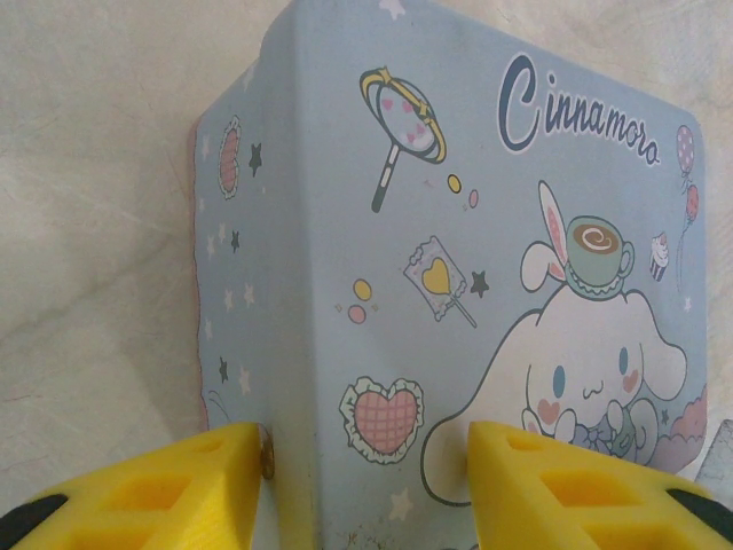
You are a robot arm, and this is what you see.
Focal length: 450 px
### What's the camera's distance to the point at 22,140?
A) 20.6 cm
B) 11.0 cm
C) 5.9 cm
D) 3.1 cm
B) 11.0 cm

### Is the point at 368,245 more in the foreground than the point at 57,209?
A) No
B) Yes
B) Yes

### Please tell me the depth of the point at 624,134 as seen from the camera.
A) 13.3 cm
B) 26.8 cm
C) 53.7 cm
A) 13.3 cm

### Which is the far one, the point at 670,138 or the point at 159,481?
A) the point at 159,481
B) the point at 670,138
B) the point at 670,138

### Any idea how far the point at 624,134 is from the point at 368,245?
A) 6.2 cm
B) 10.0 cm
B) 10.0 cm

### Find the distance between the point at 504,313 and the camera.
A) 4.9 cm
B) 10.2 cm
B) 10.2 cm

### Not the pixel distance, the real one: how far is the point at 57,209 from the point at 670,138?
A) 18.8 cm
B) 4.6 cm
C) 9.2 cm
A) 18.8 cm

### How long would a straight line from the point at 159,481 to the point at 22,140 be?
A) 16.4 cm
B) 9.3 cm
B) 9.3 cm

